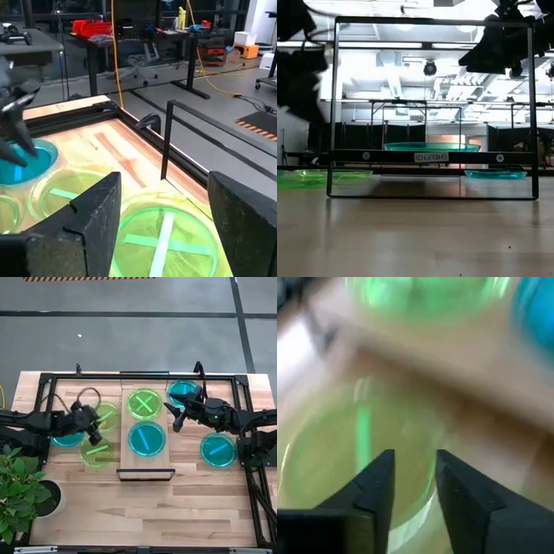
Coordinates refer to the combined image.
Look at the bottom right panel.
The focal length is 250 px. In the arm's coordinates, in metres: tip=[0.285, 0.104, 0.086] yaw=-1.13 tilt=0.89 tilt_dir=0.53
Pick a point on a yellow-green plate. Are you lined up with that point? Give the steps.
Yellow-green plate: pixel (341, 461)
Where the gripper would land if it went straight down: (423, 505)
Error right in the picture ≈ -0.069 m
Error up in the picture ≈ 0.037 m
Picture right, in the arm's axes = (cos(yaw), sin(yaw)) = (cos(-1.13), sin(-1.13)) = (0.427, -0.904)
Picture up, in the arm's axes = (-sin(yaw), cos(yaw)) = (0.904, 0.427)
Move = error right * picture right + error up * picture up = -0.069 * (0.427, -0.904) + 0.037 * (0.904, 0.427) = (0.004, 0.078) m
New position = tip + move = (0.285, 0.104) + (0.004, 0.078) = (0.289, 0.182) m
Distance to move = sqrt(0.004^2 + 0.078^2) = 0.078 m
Lined up (within 0.02 m)? 0.078 >= 0.02, so no
